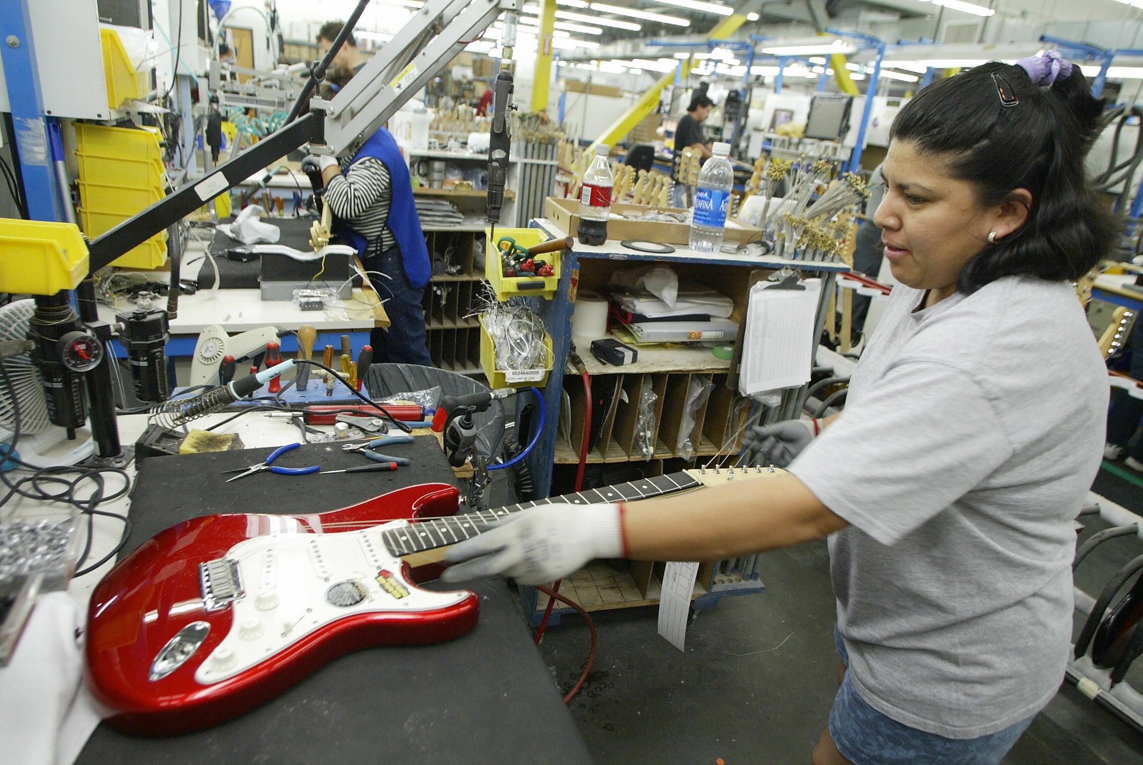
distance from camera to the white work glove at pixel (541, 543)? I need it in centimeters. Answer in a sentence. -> Measured from the camera, the white work glove at pixel (541, 543) is 92 cm away.
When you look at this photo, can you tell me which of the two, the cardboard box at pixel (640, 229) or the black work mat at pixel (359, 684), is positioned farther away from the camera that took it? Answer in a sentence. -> Between the cardboard box at pixel (640, 229) and the black work mat at pixel (359, 684), the greater distance from the camera belongs to the cardboard box.
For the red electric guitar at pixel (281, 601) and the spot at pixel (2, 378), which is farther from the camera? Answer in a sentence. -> Of the red electric guitar at pixel (281, 601) and the spot at pixel (2, 378), the one with the larger depth is the spot at pixel (2, 378).
